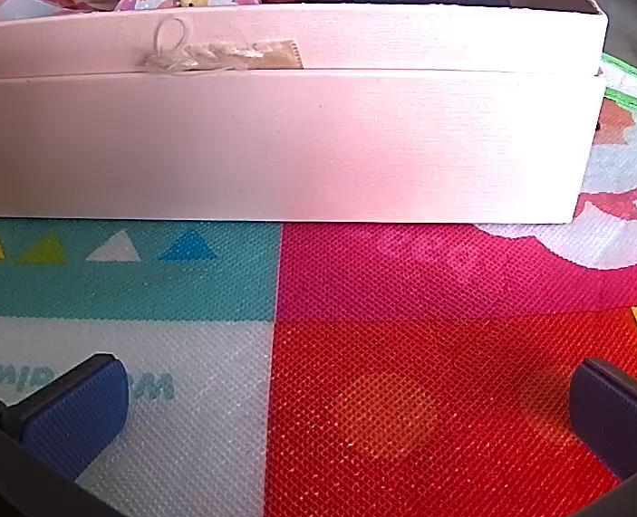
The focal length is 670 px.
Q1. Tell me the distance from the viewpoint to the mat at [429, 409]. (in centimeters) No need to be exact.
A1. about 15 cm

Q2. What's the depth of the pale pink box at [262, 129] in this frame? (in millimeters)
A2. about 180 mm

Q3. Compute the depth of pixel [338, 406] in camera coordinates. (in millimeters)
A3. about 154 mm

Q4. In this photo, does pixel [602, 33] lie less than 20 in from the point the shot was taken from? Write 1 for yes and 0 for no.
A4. 1

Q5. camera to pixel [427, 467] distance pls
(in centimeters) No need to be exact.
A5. about 14 cm

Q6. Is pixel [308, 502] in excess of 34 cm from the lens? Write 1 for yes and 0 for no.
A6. 0

